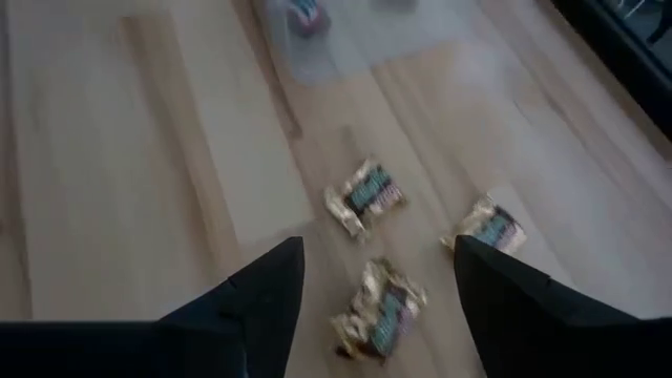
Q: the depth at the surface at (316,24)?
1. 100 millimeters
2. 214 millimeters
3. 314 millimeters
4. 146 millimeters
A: 2
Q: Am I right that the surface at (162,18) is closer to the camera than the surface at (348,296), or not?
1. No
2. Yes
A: 1
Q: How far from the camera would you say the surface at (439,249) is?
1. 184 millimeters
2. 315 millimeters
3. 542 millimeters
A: 1
